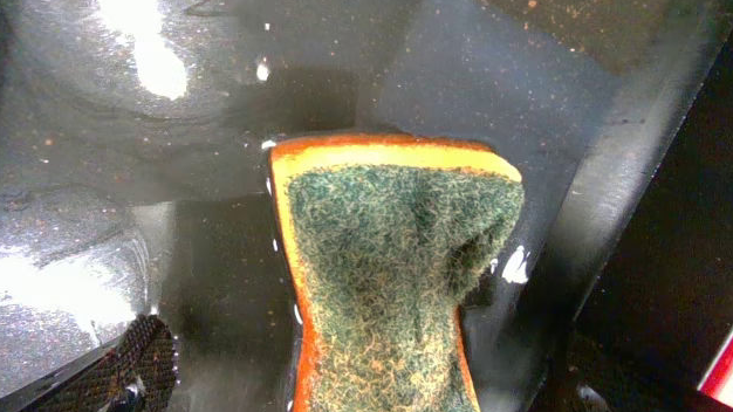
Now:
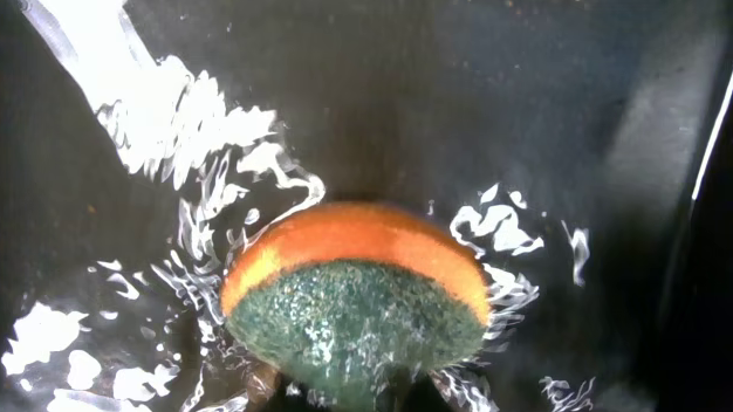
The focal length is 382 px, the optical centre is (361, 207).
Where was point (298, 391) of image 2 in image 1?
on the gripper
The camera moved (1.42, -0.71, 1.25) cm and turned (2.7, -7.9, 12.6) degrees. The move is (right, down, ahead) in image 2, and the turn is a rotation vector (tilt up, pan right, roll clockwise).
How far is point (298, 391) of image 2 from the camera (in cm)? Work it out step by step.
In image 1: it moves with the camera, so can't triangulate
Estimated depth ≈ 6.2 cm
